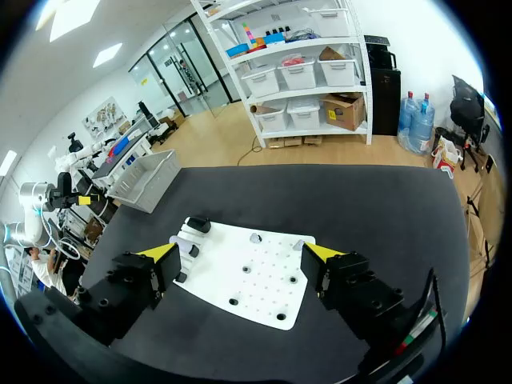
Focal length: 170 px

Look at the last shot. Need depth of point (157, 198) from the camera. 1.7 ft
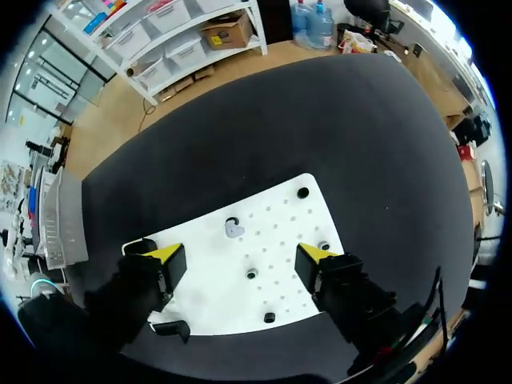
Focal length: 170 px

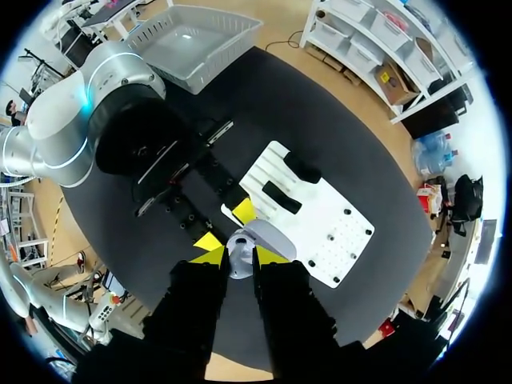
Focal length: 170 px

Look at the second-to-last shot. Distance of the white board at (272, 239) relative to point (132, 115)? 6.4 ft
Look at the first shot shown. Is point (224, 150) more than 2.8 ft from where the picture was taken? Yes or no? yes
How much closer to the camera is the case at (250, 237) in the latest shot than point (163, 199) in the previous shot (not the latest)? 0.3 ft
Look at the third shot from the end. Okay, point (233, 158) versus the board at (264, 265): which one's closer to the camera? the board at (264, 265)
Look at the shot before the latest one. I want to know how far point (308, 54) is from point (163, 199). 5.3 ft
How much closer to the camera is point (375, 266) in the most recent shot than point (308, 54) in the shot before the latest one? 2.6 ft
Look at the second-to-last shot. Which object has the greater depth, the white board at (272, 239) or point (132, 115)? point (132, 115)
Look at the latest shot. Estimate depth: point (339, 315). 0.9 ft
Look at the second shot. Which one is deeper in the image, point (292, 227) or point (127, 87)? point (127, 87)
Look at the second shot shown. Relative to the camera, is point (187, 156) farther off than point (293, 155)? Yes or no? yes
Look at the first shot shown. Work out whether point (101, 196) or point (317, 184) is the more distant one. point (101, 196)
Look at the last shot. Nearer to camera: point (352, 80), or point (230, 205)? point (230, 205)
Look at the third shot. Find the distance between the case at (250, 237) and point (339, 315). 1.3 ft
